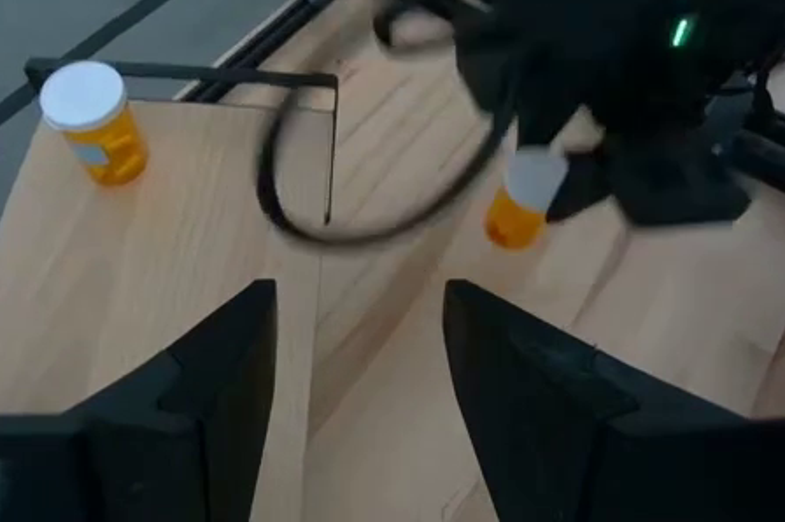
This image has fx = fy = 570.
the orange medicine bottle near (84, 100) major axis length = 3 inches.
